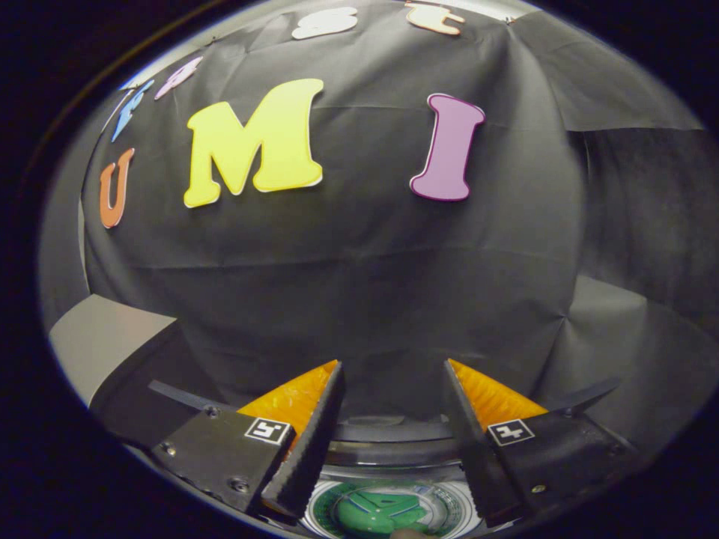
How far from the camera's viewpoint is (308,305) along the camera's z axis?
598 millimetres

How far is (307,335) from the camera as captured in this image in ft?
2.103

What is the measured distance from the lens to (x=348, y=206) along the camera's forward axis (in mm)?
496

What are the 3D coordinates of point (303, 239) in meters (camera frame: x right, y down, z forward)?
(-0.125, -0.074, 0.522)

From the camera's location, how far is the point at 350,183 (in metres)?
0.473

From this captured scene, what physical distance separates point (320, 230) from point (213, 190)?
29.1 centimetres

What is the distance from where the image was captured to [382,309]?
61.5cm

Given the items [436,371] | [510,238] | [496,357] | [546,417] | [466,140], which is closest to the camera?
[546,417]

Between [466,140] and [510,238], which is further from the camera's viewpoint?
[510,238]

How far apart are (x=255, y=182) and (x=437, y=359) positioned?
29.62 inches

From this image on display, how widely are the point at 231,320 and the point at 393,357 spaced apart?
50.1 centimetres

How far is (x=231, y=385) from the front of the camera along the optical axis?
0.758 m

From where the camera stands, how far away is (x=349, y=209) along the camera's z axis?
1.638 feet

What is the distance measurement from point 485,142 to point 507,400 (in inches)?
23.11

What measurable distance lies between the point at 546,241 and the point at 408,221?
33.1cm

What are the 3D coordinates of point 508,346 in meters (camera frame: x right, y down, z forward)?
(0.410, 0.255, 0.553)

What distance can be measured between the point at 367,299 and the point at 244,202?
1.306 ft

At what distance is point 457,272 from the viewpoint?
57.8cm

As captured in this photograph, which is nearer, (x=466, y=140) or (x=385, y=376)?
(x=466, y=140)

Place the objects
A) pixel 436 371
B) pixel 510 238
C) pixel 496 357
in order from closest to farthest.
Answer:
pixel 510 238, pixel 496 357, pixel 436 371

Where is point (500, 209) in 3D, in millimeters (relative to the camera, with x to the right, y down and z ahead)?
(331, -170, 488)

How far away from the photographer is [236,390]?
771mm

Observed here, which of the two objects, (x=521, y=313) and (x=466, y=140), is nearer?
(x=466, y=140)
